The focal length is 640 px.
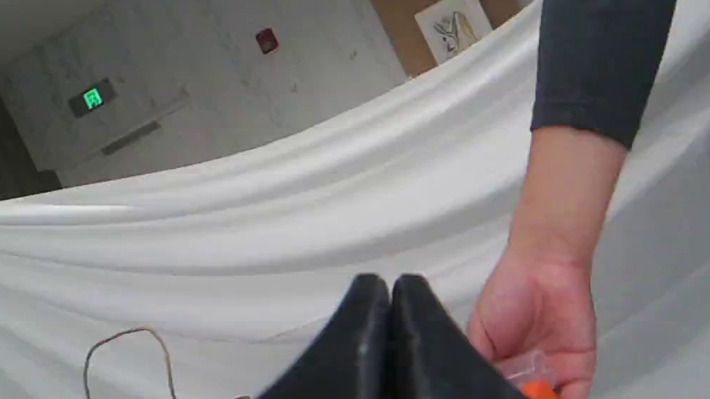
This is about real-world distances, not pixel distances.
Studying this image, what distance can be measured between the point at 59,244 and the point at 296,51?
3993 millimetres

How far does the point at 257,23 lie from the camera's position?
189.26 inches

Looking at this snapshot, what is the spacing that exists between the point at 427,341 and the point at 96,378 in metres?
1.021

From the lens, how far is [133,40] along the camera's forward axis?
16.541 feet

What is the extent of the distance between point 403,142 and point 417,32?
3831mm

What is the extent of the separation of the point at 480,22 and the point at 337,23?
103.5 cm

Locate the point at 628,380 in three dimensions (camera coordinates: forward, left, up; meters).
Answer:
(1.203, -0.509, -0.336)

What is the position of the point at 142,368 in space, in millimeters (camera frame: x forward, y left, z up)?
(1000, 314, -251)

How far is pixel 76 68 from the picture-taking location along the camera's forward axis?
5163 mm

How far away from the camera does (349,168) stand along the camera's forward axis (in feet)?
2.979

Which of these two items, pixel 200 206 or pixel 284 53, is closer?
pixel 200 206

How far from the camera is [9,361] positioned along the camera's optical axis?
3.138ft

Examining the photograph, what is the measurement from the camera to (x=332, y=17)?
4.680m

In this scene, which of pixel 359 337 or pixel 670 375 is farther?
pixel 670 375

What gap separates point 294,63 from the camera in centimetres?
478.9

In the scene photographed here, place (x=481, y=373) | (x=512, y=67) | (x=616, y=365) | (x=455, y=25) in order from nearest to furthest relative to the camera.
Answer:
1. (x=481, y=373)
2. (x=512, y=67)
3. (x=616, y=365)
4. (x=455, y=25)

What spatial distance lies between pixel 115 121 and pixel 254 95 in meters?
1.152

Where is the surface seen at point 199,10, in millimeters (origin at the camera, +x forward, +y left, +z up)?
(4890, 1171, 1426)

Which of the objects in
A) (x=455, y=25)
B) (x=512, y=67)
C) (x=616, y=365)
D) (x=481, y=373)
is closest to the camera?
(x=481, y=373)

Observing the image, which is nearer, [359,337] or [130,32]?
[359,337]

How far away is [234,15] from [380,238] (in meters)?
4.274

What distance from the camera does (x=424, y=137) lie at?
89.3 cm

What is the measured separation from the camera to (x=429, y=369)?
0.082 metres
